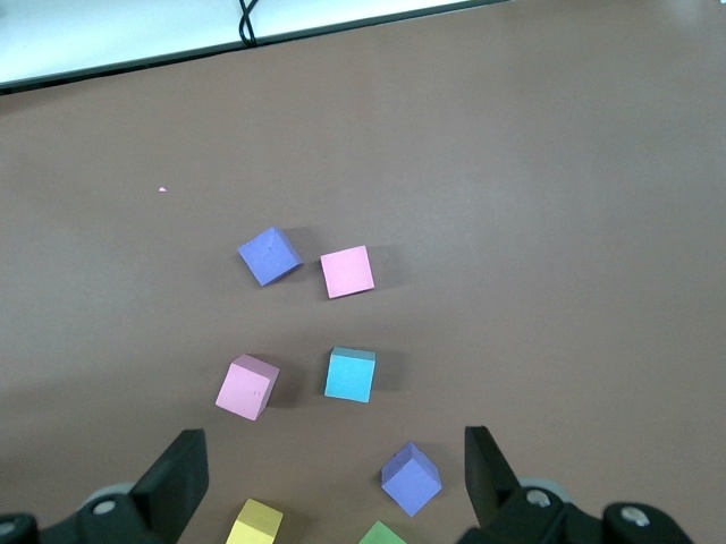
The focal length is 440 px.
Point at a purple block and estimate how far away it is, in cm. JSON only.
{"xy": [412, 481], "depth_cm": 59.9}
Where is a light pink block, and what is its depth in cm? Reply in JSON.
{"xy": [251, 379], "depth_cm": 59.5}
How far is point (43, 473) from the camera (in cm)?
66.9
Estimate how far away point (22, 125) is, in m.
0.664
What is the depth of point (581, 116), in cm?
63.7
